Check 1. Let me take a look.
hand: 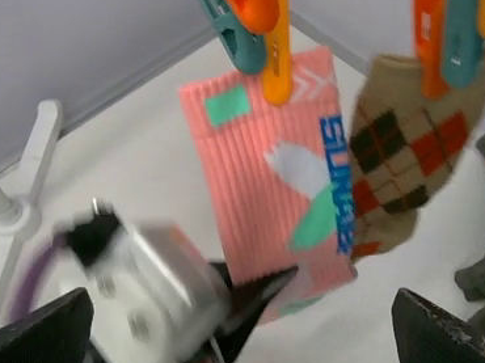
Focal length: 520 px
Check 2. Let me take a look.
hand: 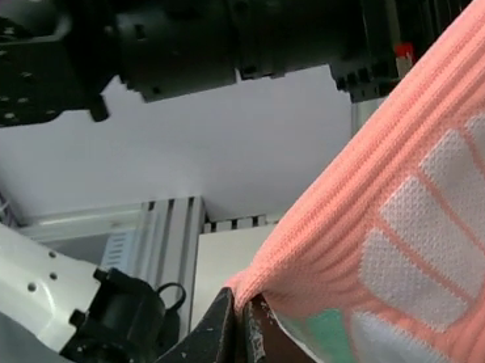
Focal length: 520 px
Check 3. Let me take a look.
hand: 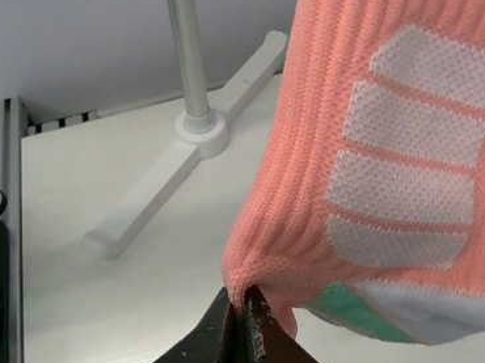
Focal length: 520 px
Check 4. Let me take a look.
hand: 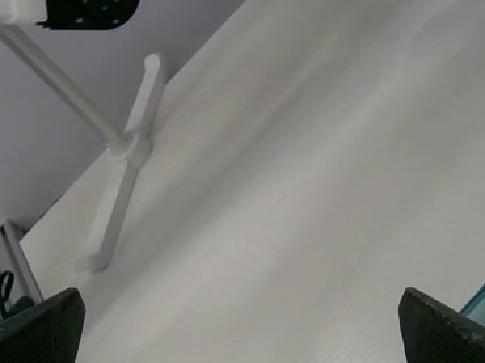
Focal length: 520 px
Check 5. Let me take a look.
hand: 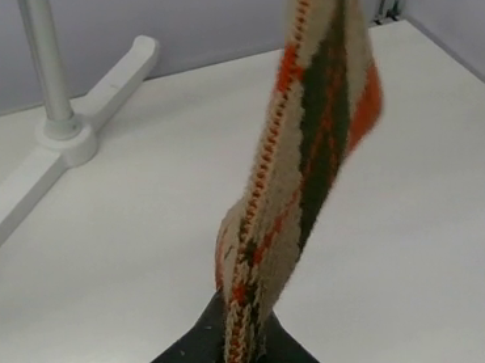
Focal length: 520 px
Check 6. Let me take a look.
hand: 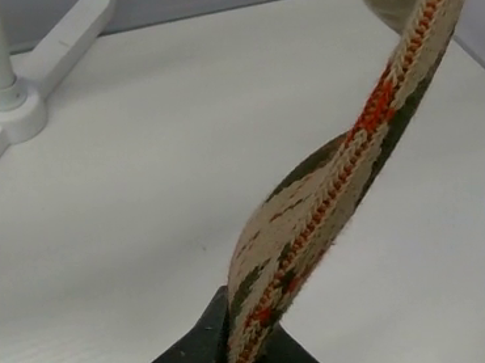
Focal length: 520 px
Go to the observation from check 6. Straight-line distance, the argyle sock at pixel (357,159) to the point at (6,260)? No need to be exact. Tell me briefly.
0.35 meters or so.
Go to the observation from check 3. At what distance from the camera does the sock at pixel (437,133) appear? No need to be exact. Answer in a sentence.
It's 0.13 meters away.
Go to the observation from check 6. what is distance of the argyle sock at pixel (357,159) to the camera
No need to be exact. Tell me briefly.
Estimated at 0.08 meters.
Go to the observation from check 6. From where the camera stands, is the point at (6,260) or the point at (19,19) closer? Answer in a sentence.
It's the point at (6,260).
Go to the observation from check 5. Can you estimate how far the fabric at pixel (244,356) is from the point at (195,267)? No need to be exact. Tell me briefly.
Close to 0.35 meters.
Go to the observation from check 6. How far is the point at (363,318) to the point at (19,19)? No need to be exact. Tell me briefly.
Roughly 0.46 meters.
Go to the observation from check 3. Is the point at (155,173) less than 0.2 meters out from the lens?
no
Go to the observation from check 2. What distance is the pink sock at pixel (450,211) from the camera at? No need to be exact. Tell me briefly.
Depth: 0.14 meters.
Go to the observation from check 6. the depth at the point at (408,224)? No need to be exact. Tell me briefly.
Maybe 0.44 meters.
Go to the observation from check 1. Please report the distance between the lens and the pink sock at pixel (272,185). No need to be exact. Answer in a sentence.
The depth is 0.27 meters.
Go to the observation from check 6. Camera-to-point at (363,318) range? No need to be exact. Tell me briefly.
Depth: 0.38 meters.
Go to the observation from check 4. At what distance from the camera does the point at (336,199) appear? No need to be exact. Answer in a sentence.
I'd say 0.46 meters.
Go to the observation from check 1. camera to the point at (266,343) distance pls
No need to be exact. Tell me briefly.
About 0.54 meters from the camera.
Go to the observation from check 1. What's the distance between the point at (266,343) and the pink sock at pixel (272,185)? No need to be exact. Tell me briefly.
Roughly 0.32 meters.
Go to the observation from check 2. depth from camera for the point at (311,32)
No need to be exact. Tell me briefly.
Roughly 0.24 meters.
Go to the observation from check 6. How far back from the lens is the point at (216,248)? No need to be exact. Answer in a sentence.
The depth is 0.40 meters.
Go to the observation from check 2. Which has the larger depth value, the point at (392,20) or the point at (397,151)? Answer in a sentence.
The more distant is the point at (392,20).
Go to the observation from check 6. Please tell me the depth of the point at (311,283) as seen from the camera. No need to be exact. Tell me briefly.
Around 0.39 meters.
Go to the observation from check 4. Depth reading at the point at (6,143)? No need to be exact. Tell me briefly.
Roughly 0.77 meters.
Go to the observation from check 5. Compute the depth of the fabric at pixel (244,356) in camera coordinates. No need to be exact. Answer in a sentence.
The camera is 0.09 meters from the fabric at pixel (244,356).
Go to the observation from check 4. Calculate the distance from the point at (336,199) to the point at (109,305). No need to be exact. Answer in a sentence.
That's roughly 0.27 meters.
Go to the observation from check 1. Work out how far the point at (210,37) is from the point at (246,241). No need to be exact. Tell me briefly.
Around 0.60 meters, point to point.
